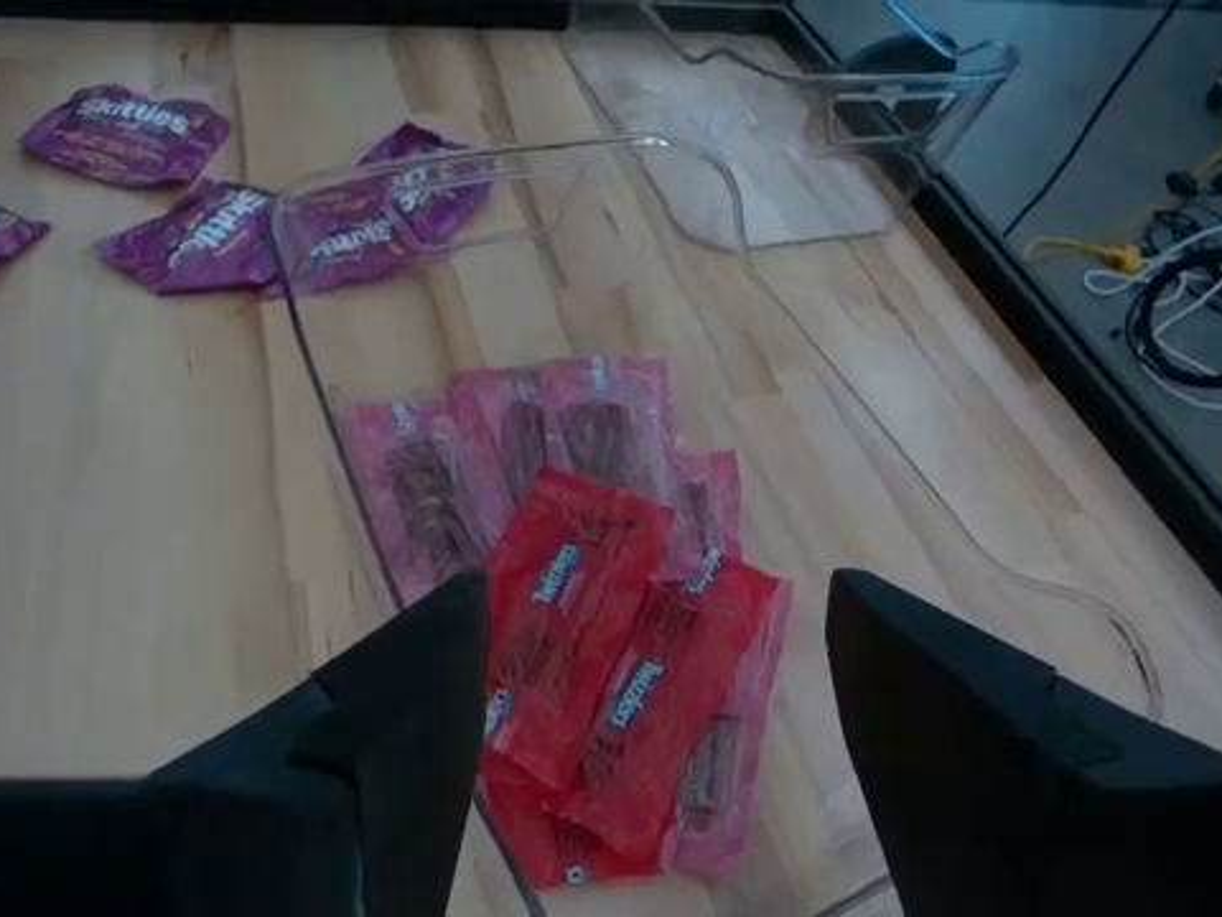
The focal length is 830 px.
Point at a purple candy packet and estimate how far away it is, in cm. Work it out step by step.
Pixel: (202, 250)
Endpoints: (97, 245), (265, 231)
Size in the image = sqrt((265 - 97)**2 + (245 - 231)**2) = 169 px
True size ~ 7.4 cm
Distance from the camera = focal length * true size / size in the image = 830 * 7.4 / 169 = 36.3 cm
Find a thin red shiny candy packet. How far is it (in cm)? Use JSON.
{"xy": [581, 548], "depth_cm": 29.7}
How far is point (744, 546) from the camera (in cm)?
33.6
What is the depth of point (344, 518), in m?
0.314
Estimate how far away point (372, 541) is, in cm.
31.0
